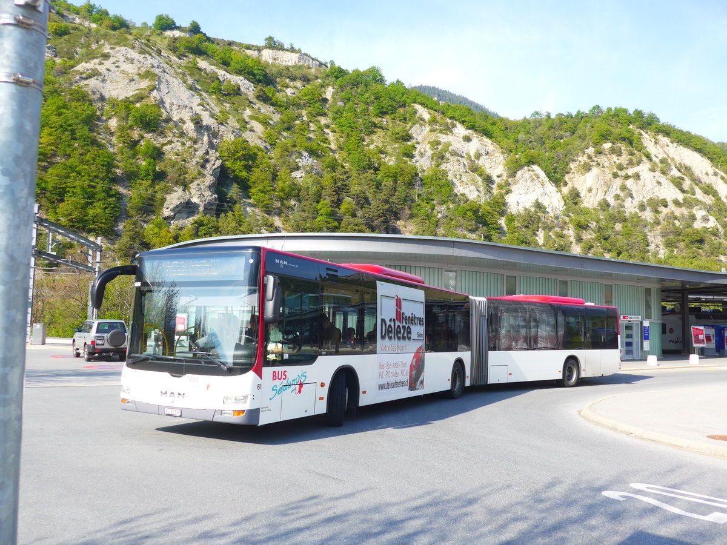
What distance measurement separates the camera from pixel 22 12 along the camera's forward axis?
2.15 m

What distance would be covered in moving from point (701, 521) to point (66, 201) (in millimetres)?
84448

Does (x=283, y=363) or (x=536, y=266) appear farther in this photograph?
(x=536, y=266)

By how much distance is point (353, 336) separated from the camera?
1079 cm

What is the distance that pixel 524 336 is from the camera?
1859cm

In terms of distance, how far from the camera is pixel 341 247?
25547 millimetres

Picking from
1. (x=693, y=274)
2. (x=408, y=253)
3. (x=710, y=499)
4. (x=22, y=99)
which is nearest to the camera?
(x=22, y=99)

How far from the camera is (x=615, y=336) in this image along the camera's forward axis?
2170 cm

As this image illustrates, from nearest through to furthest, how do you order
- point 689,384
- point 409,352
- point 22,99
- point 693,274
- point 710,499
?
point 22,99 < point 710,499 < point 409,352 < point 689,384 < point 693,274

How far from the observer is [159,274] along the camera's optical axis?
8.92 meters

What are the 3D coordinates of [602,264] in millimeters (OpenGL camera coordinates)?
(13116, 449, -31719)

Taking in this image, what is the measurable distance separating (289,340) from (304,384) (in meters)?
0.83

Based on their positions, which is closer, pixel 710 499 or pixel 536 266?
pixel 710 499

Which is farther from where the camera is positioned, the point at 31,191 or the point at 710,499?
the point at 710,499

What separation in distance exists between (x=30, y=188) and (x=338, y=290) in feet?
27.5

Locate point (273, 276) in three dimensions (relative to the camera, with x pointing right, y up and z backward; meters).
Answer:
(-1.31, -0.06, -8.40)

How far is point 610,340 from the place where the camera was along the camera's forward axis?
21.5 meters

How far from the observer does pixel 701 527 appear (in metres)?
5.29

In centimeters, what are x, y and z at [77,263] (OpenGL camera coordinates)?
(-1719, 56, -3472)

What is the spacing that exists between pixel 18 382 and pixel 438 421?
404 inches

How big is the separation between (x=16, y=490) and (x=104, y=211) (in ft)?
277

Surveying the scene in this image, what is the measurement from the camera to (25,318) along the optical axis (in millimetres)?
2143

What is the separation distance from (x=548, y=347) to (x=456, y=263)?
33.5ft
